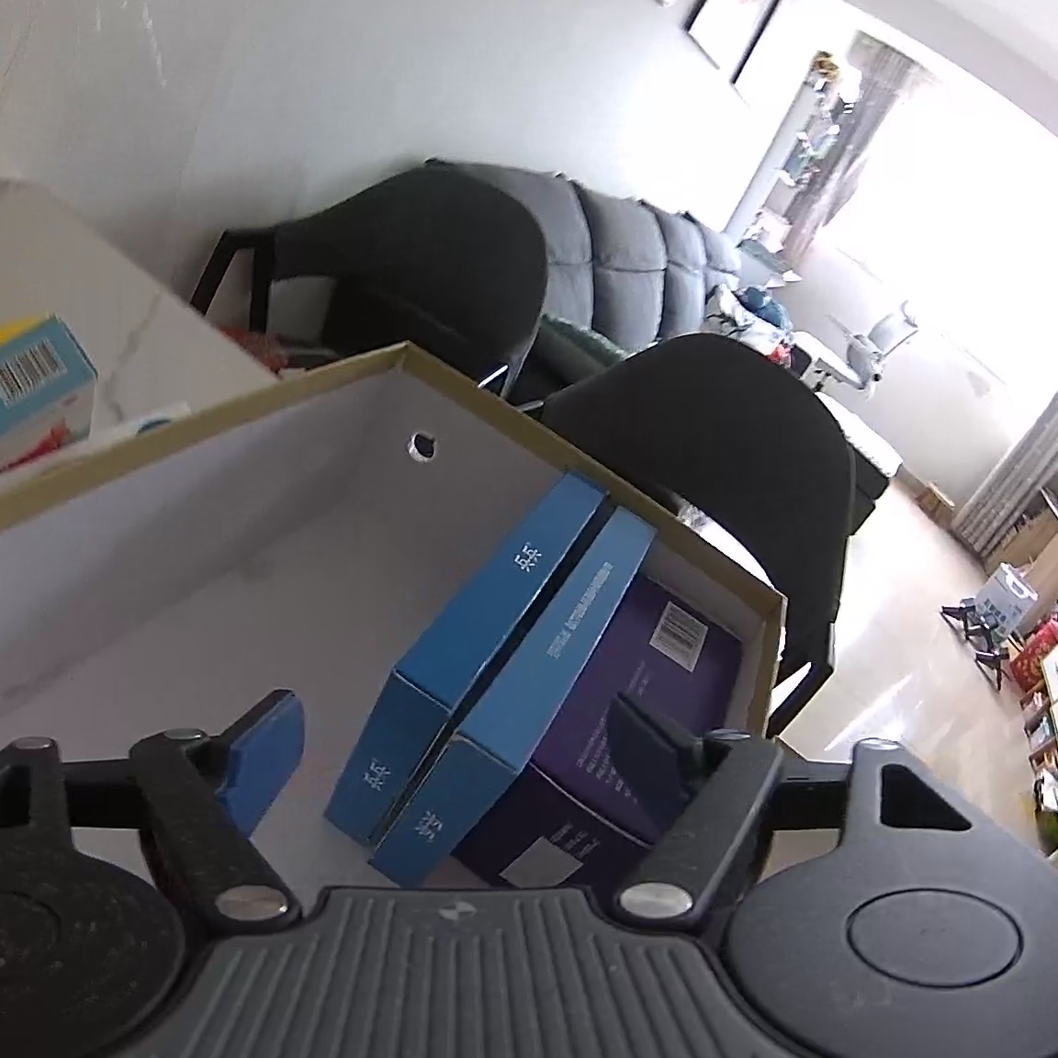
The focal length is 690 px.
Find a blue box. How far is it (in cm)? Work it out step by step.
Location: (497, 737)
Endpoints: (492, 682), (550, 724)
Span in pixels = sqrt((550 - 492)^2 + (724 - 682)^2) = 72 px
Physical span ≈ 2.3 cm
Depth = focal length * physical span / span in pixels = 690 * 2.3 / 72 = 22.0 cm
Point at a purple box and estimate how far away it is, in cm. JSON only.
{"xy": [568, 823], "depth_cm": 23.1}
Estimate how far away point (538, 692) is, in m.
0.222
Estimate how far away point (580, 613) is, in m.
0.258
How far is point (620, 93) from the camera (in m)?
1.585
